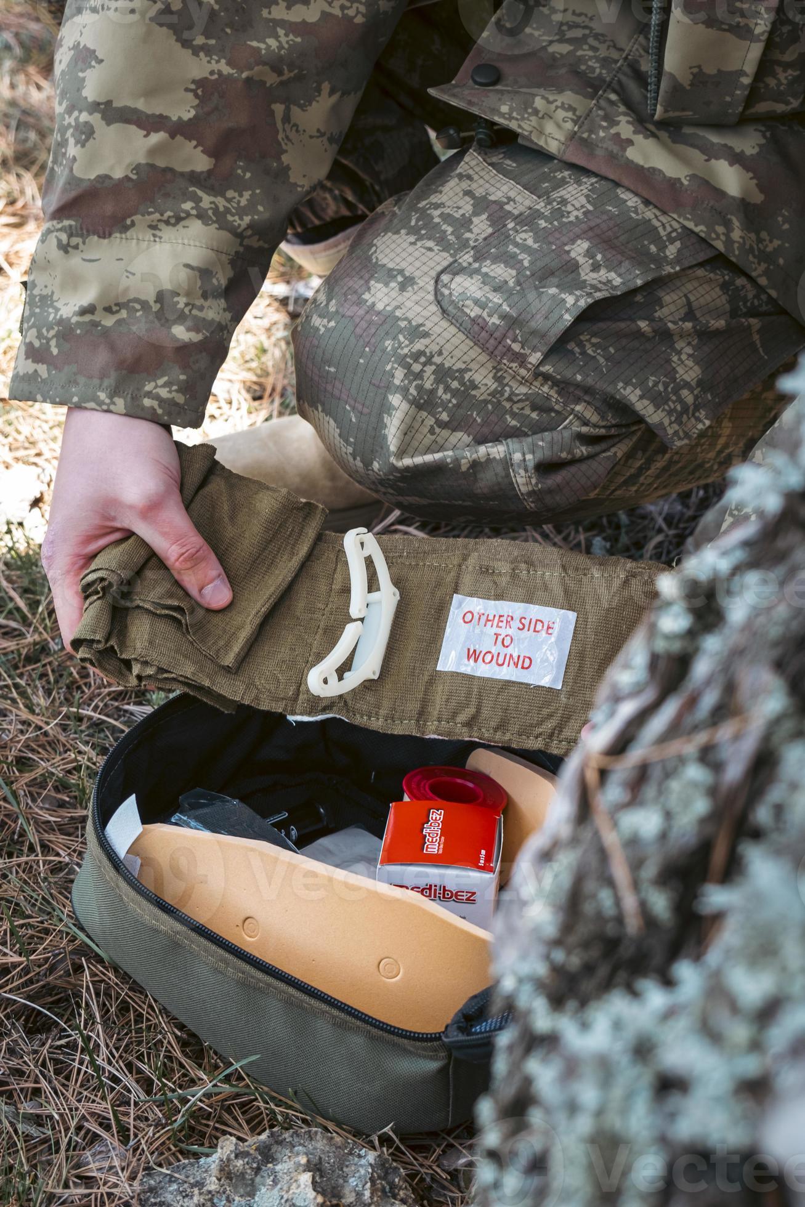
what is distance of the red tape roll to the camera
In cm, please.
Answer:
76.0 cm.
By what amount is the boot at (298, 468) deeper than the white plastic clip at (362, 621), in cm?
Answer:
27.7 cm.
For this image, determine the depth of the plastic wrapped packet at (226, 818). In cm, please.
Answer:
75.5 cm.
